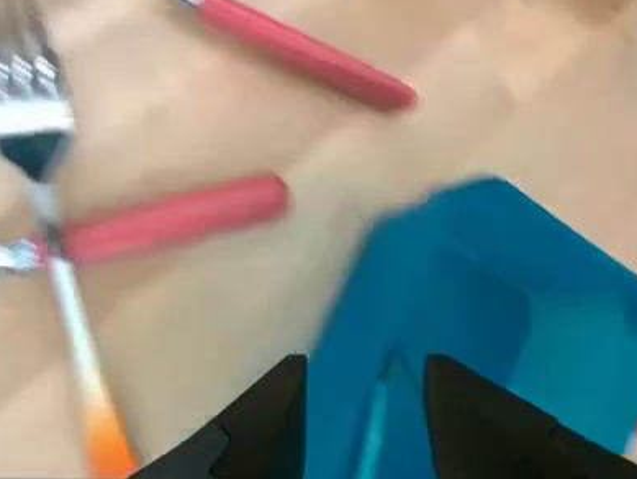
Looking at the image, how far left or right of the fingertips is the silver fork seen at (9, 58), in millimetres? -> 113 to the left
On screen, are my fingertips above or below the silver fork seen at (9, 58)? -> below
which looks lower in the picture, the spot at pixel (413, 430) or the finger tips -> the spot at pixel (413, 430)
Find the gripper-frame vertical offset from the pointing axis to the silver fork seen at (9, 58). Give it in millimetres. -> 66 up
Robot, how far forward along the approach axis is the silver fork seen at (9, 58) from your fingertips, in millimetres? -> 94
